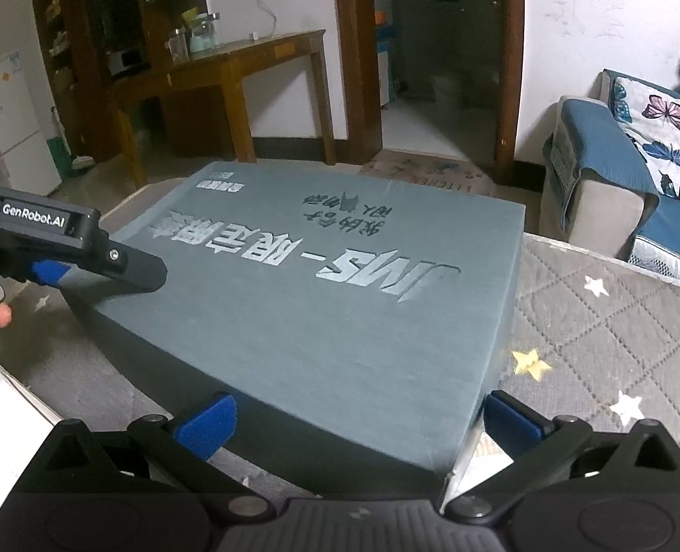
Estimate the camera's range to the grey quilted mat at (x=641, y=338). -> Its depth is about 0.7 feet.
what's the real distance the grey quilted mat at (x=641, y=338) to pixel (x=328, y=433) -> roughly 0.8 feet
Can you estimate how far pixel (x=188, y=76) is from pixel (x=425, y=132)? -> Roughly 5.2 feet.
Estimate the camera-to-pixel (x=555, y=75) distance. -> I'd estimate 4.1 feet.
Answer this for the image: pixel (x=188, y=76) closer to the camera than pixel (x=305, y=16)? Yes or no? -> yes
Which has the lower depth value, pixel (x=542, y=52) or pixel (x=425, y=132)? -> Pixel (x=542, y=52), I think.
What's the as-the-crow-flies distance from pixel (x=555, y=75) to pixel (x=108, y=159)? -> Around 11.4 feet.
